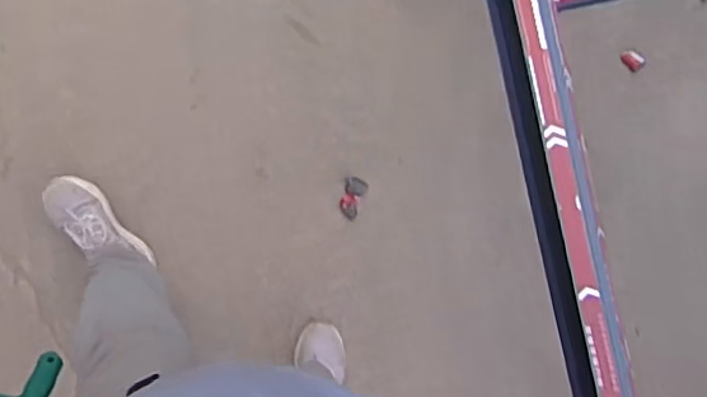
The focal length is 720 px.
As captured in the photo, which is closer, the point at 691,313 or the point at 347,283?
the point at 347,283

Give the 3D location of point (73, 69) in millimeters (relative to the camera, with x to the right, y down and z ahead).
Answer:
(-570, -263, 1455)

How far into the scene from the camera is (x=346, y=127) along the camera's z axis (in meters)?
1.530

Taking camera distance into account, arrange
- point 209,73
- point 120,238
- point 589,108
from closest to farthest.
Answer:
point 120,238 < point 209,73 < point 589,108

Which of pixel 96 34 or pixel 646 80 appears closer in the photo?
pixel 96 34

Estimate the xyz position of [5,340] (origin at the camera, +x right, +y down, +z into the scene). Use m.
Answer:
(-0.693, 0.282, 1.425)

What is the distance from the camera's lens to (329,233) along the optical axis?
1.531 meters

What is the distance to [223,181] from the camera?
1502 millimetres

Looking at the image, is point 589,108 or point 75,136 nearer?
point 75,136

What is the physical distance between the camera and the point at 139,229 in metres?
1.473

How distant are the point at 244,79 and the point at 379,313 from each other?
57.4 cm

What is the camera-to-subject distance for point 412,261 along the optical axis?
1563 mm

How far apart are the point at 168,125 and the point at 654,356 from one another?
1.288 meters

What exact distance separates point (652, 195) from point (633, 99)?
23.1 cm

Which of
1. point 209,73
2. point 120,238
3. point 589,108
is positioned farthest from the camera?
point 589,108

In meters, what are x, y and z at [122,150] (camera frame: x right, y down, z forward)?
(-0.475, -0.098, 1.472)

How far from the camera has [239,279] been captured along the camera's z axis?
1.502 meters

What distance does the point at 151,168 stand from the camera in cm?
147.8

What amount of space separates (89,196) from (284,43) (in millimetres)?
495

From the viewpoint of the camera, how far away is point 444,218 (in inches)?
61.34

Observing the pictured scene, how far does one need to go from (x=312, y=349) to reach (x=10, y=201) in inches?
26.74

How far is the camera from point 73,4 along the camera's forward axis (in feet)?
4.765

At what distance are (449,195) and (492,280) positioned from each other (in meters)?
0.209
